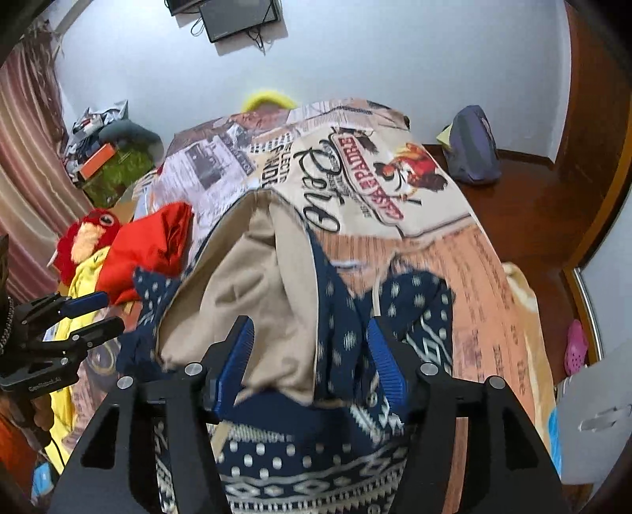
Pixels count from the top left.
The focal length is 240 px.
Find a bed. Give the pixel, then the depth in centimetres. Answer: 486,276, 24.4 cm
